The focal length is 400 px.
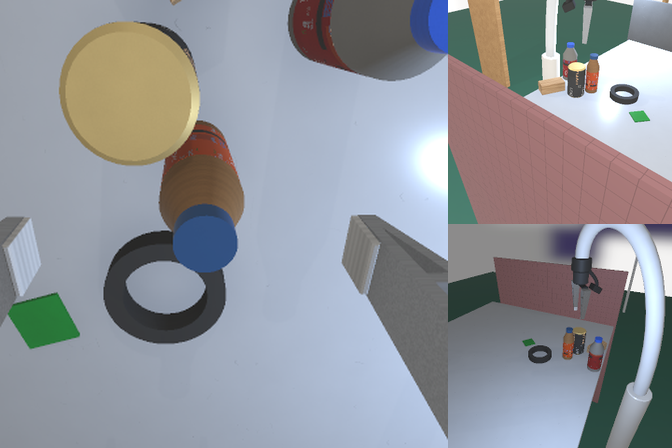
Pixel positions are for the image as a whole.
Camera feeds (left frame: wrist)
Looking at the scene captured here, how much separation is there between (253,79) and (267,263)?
0.541ft

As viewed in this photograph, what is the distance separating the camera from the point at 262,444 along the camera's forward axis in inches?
19.28

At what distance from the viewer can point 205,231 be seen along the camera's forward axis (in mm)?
178

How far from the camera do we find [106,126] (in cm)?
18.3

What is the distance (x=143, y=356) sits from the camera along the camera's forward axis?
16.22 inches

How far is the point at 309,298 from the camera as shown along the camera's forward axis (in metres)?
0.394

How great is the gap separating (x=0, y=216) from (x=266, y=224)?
0.760ft

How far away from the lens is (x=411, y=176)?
34.4cm

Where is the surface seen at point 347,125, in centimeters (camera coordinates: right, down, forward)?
(9.7, -7.8, 31.9)

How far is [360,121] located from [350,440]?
0.389 meters

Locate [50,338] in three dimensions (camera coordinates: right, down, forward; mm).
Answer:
(-174, 115, 386)

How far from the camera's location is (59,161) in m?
0.311

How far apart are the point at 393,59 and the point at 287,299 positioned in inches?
10.14

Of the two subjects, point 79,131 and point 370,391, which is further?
point 370,391

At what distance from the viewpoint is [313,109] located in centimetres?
31.1

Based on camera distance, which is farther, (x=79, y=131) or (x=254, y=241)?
(x=254, y=241)

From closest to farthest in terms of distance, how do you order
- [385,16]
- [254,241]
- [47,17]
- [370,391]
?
[385,16], [47,17], [254,241], [370,391]
